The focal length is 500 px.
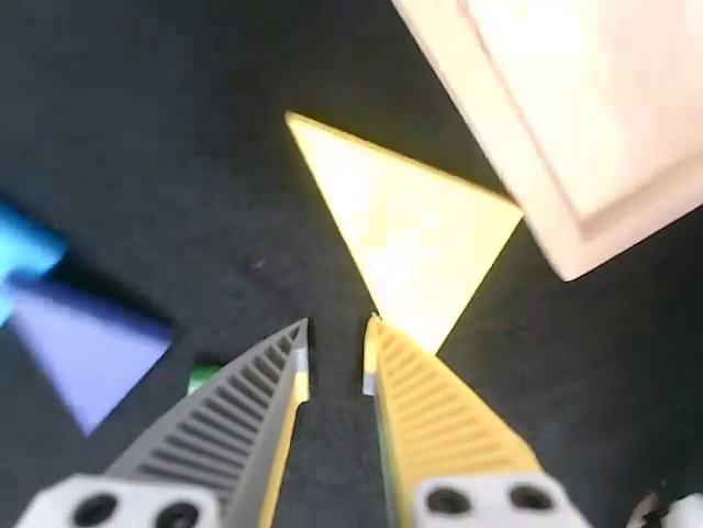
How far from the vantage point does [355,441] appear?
0.185 metres

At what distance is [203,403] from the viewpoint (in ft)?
0.313

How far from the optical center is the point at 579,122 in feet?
0.399

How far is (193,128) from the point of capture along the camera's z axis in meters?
0.117

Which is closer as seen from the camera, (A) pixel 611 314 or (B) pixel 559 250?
(B) pixel 559 250

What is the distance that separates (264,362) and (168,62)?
0.068 m

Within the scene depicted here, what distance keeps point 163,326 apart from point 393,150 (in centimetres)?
8.4

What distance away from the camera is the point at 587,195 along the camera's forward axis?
13.3 cm

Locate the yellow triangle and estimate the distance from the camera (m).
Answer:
[413, 237], 0.140 m

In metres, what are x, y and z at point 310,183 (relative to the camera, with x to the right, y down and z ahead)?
(-0.007, -0.019, 0.127)

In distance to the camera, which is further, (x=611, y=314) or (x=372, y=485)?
(x=372, y=485)

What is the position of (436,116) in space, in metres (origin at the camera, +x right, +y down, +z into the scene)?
(0.023, -0.034, 0.121)

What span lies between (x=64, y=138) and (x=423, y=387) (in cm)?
9.9

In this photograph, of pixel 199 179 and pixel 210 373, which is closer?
pixel 199 179

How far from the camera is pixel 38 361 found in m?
0.154

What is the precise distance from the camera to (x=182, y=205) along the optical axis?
5.01 inches

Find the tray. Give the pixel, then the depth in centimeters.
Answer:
(571,143), 12.4 centimeters

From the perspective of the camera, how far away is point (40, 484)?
0.183 m

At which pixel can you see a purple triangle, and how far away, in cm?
(93,352), 14.3 cm
